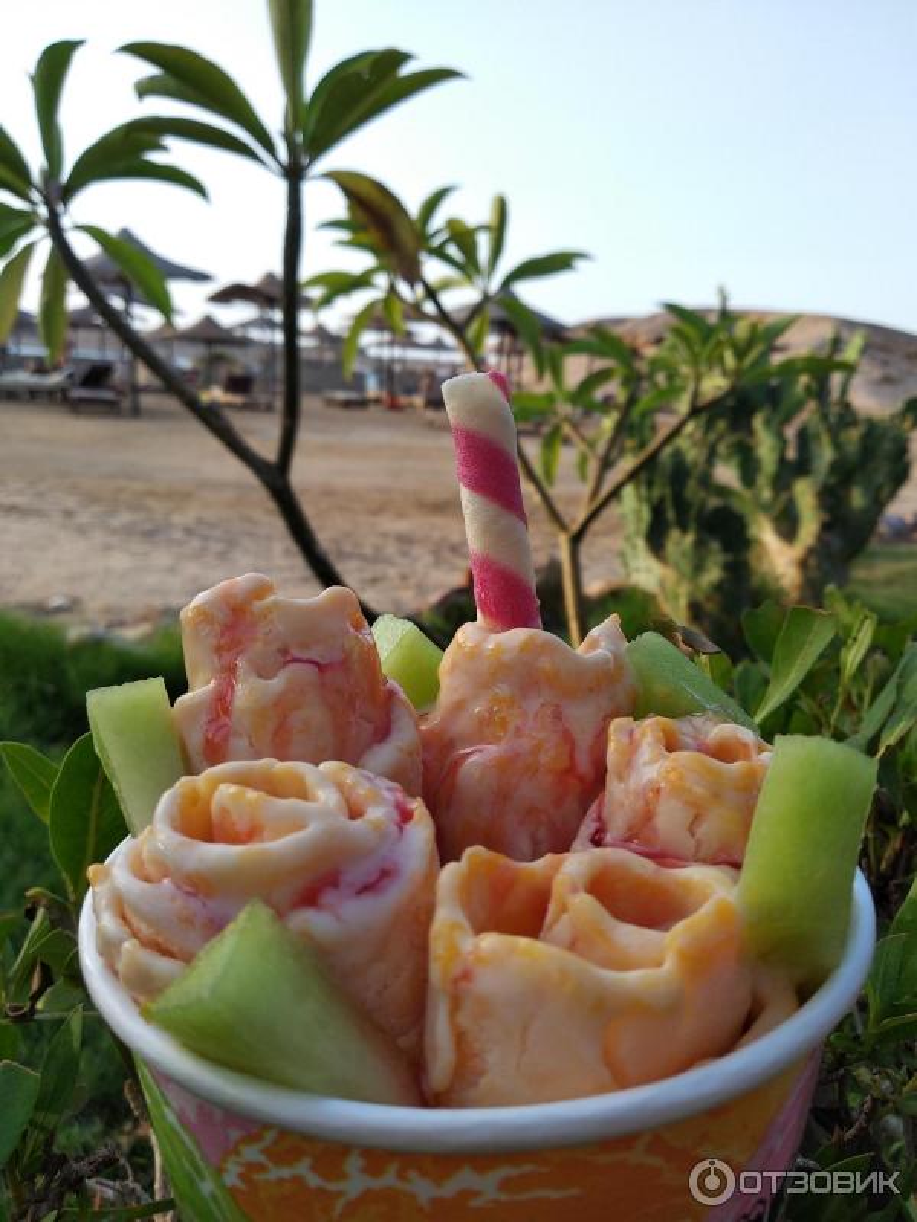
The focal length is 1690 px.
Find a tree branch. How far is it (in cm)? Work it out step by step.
Pixel: (211, 414)
Endpoints: (46, 200), (373, 616)
Size in pixels = √((373 - 46)² + (616 - 200)²) = 529 px
Real size ≈ 45.0 cm
Depth = focal length · real size / size in pixels = 1690 · 45.0 / 529 = 143.8 cm
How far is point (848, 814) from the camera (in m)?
0.60
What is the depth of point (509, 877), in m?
0.61
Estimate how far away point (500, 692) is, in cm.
69.2
